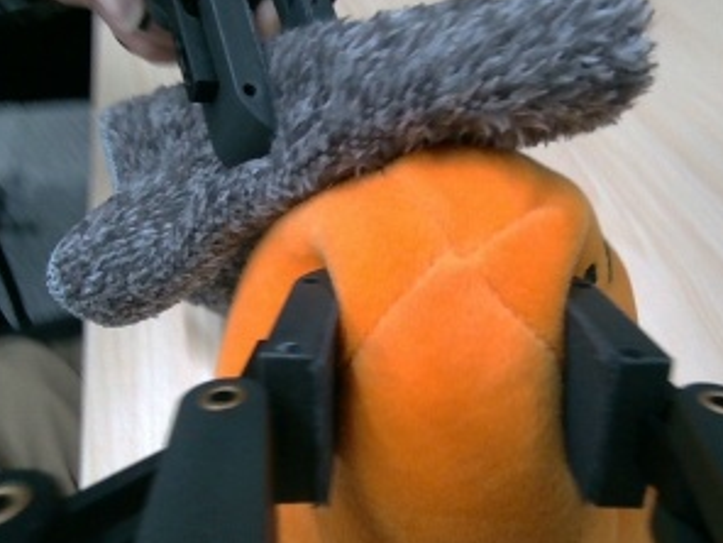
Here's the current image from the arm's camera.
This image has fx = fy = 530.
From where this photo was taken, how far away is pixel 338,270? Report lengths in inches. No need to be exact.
3 inches
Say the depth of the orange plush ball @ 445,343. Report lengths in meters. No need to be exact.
0.08 meters
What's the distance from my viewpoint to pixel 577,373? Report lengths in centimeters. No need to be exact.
8 centimeters
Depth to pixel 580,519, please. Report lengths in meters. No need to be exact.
0.08 meters
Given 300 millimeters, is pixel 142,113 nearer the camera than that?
yes
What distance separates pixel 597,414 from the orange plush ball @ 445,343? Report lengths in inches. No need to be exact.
1 inch
